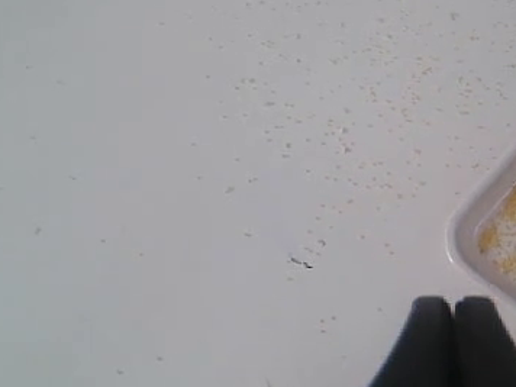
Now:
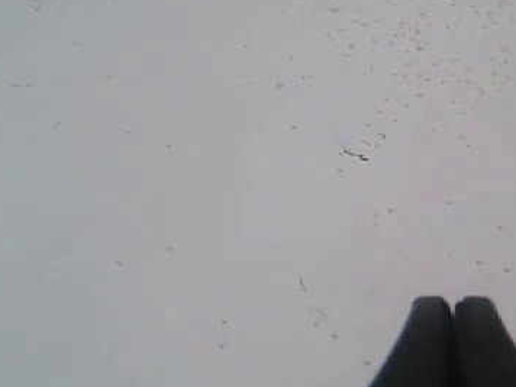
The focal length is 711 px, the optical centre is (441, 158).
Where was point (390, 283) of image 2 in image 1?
[337, 386]
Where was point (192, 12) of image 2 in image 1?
[138, 101]
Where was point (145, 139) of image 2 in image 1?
[120, 249]
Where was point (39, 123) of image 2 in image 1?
[20, 231]
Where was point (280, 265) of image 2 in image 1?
[251, 373]
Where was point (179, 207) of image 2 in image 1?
[160, 320]
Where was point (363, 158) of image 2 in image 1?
[307, 266]
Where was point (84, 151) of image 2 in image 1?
[67, 262]
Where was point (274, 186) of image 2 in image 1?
[237, 296]
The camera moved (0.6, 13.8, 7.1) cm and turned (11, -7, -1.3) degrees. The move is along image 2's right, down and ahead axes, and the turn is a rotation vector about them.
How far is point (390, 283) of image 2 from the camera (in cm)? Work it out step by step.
In image 1: (337, 386)
Lens distortion: small
With the camera's turn undone = (337, 386) rotated by (-11, 7, 1.3) degrees = (413, 543)
Shift in y = 543 − 283 = 260 px
Pixels from centre = 543 − 158 = 385 px
Depth = (focal length × move down − pixels from centre × move ahead) ÷ shift = (711 × 13.8 − 385 × 7.1) ÷ 260 = (9811.8 − 2733.5) ÷ 260 = 7078.3 ÷ 260 = 27.2 cm
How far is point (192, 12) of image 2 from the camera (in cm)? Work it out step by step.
In image 1: (138, 101)
Lens distortion: small
With the camera's turn undone = (138, 101) rotated by (-11, 7, 1.3) degrees = (235, 232)
Shift in y = 232 − 12 = 220 px
Pixels from centre = 232 − 158 = 74 px
Depth = (focal length × move down − pixels from centre × move ahead) ÷ shift = (711 × 13.8 − 74 × 7.1) ÷ 220 = (9811.8 − 525.4) ÷ 220 = 9286.4 ÷ 220 = 42.2 cm
